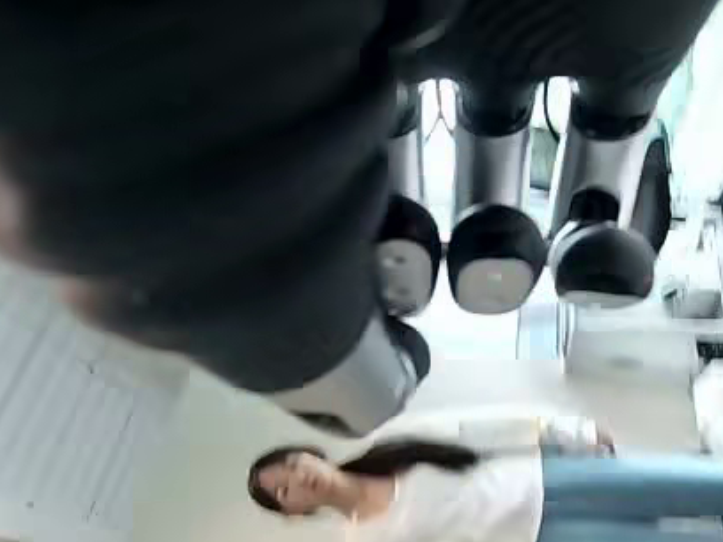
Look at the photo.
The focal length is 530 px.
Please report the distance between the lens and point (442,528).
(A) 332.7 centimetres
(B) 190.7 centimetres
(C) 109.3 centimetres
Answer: C
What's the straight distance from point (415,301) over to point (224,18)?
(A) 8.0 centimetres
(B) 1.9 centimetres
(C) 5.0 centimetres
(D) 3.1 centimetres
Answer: A
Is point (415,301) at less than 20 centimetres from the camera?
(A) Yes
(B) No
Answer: A
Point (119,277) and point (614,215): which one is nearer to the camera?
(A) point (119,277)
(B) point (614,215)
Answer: A
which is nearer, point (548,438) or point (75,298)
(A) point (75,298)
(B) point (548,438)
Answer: A
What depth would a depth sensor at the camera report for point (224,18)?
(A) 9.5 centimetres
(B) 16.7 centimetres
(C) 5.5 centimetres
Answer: C
